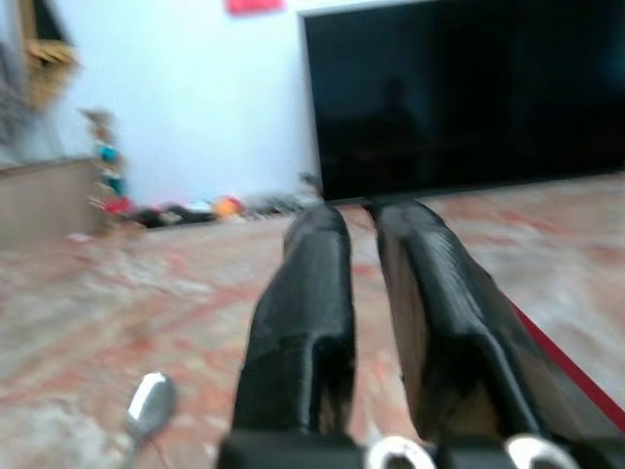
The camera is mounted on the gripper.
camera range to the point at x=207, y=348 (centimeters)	41.2
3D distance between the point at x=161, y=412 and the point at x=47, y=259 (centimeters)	71.4
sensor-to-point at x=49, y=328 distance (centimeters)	50.1
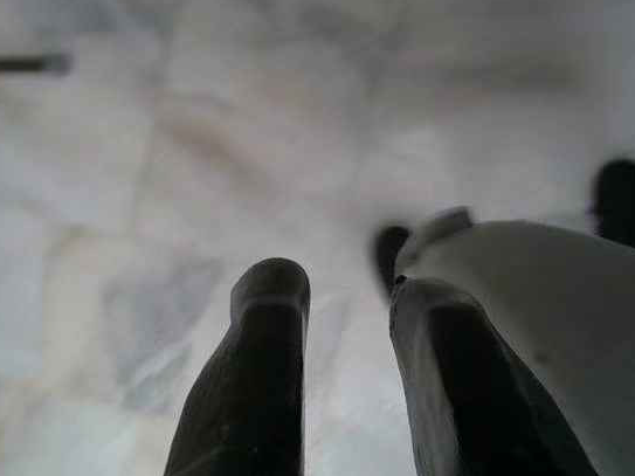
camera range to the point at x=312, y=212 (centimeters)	62.5
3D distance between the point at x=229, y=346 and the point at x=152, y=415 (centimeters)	68.6
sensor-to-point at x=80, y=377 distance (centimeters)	68.4
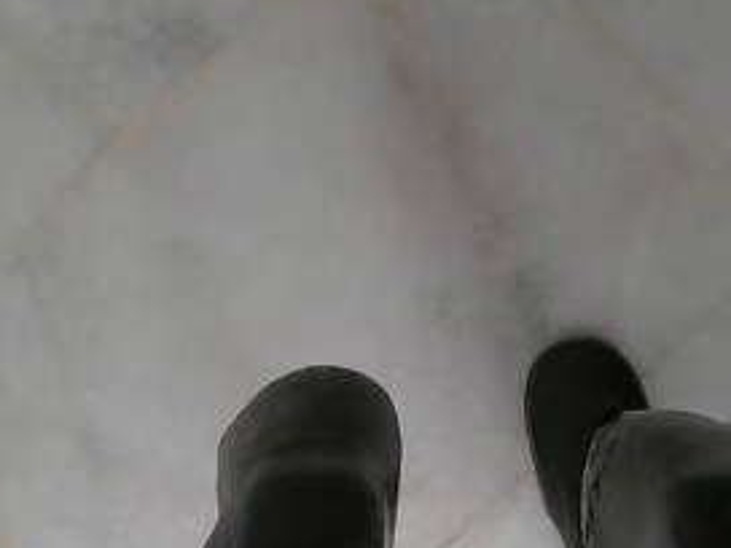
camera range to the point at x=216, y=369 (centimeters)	65.7
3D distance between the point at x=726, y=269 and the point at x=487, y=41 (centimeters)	18.8
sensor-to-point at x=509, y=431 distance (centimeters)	63.4
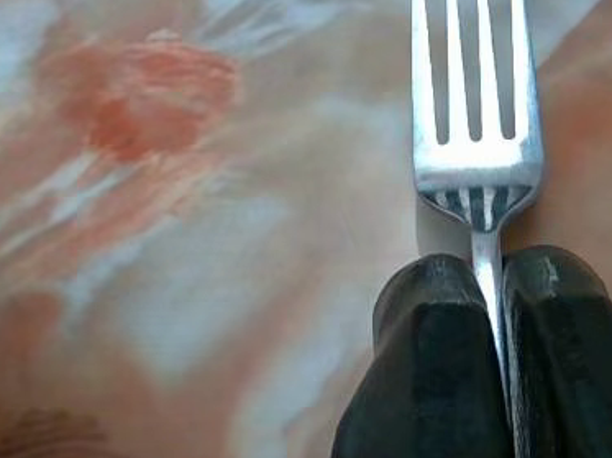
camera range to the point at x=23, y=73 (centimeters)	17.0
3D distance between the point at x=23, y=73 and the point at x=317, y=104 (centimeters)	7.5
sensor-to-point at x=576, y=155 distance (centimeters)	12.3
